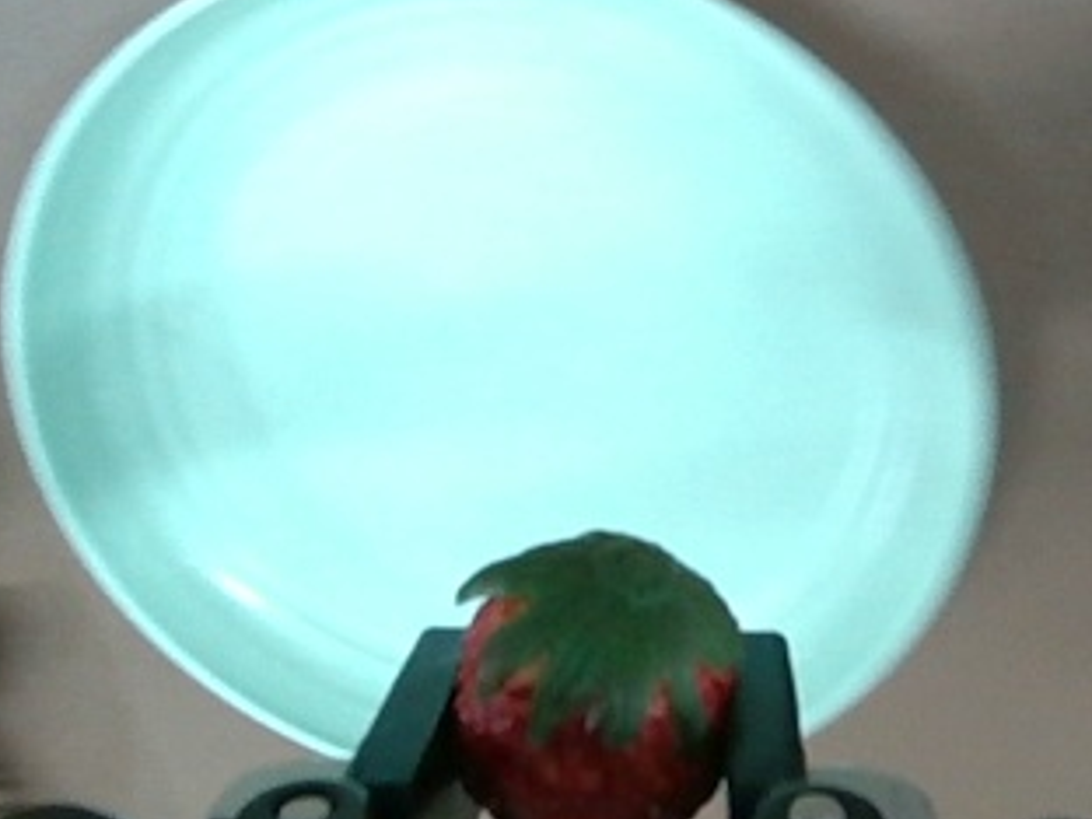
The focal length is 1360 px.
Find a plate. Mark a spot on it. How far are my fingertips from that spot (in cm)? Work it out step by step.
Where the fingertips would meet: pixel (597, 758), depth ≈ 16.4 cm
Plate: pixel (442, 250), depth ≈ 27.7 cm
Ahead = object depth − fingertip depth = 27.7 − 16.4 = 11.3 cm
Right of the fingertips ≈ -3.9 cm
Down from the fingertips ≈ -6.1 cm
Distance = √(ahead² + right² + down²) = √(11.3² + (-3.9)² + (-6.1)²) = 13.4 cm
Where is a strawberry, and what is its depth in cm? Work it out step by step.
Location: (596, 649)
Edges: (456, 696), (729, 706)
Span in pixels = √((729 − 456)² + (706 − 696)²) = 273 px
True span ≈ 2.8 cm
Depth = focal length × true span ÷ span in pixels = 1360 × 2.8 ÷ 273 = 13.9 cm
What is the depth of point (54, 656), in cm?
33.9
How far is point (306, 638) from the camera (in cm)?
31.0
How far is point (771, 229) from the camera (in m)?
0.266
